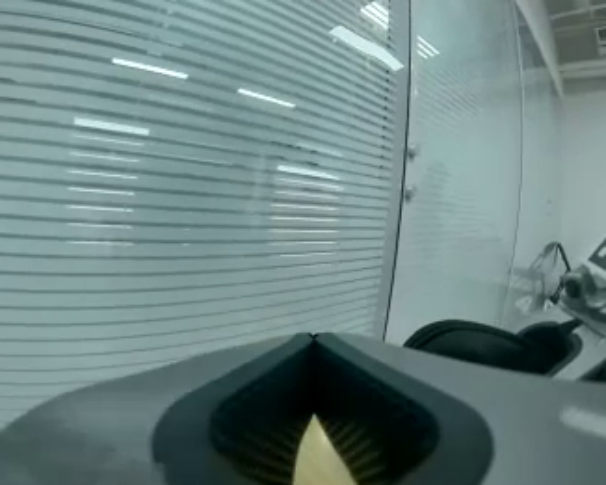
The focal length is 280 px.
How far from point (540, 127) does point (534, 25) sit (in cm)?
89.6

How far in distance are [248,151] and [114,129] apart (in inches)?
7.63

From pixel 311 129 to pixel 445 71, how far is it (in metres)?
0.556

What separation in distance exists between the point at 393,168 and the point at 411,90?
21.4 centimetres

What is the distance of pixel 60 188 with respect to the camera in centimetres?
27.5

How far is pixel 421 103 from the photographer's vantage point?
63.2 centimetres

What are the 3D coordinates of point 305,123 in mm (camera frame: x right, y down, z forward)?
(5, -206, 456)

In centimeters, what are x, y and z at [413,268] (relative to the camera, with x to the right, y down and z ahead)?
(29.3, 7.5, 72.9)

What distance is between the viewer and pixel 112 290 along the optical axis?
1.124ft

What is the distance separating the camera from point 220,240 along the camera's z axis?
419 mm

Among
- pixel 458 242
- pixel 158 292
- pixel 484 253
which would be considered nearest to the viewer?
pixel 158 292

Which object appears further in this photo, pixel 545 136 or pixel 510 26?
pixel 545 136

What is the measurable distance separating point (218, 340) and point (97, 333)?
18.5cm

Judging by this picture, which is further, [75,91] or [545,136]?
[545,136]

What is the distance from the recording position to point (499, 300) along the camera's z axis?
1294 millimetres

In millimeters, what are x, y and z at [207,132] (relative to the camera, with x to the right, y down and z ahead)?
(-138, -154, 366)

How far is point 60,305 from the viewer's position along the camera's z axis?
0.304 m

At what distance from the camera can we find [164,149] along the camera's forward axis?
339 mm

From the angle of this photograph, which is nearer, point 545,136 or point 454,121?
point 454,121

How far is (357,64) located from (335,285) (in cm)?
46.2

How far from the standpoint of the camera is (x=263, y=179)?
43.5 cm

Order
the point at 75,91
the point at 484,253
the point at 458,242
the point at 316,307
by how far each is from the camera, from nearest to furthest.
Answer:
the point at 75,91 < the point at 316,307 < the point at 458,242 < the point at 484,253

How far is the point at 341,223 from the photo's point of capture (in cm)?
55.5
